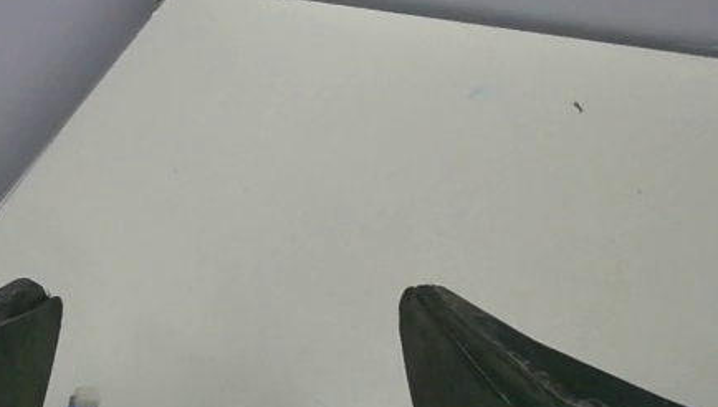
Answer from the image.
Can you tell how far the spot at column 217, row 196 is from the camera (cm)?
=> Approx. 66.9 centimetres.
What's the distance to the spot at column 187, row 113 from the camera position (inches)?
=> Approx. 29.5 inches.
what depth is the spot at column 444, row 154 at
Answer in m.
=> Approx. 0.623 metres.
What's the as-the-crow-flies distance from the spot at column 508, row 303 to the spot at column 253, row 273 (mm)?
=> Approx. 210 millimetres.
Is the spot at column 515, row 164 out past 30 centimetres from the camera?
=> Yes.
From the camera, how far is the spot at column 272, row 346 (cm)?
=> Approx. 56.5 centimetres.
